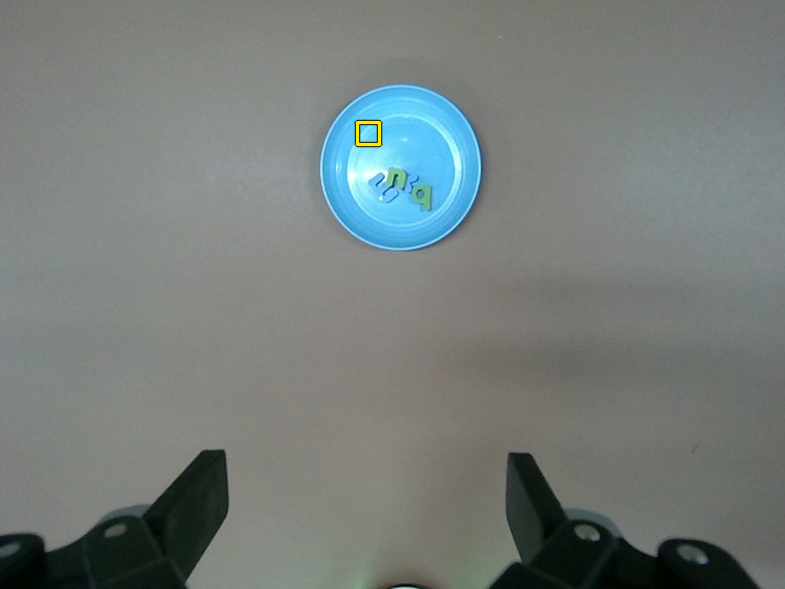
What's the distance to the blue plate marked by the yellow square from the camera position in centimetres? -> 59.8
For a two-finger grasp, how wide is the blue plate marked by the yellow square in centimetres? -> 19.9
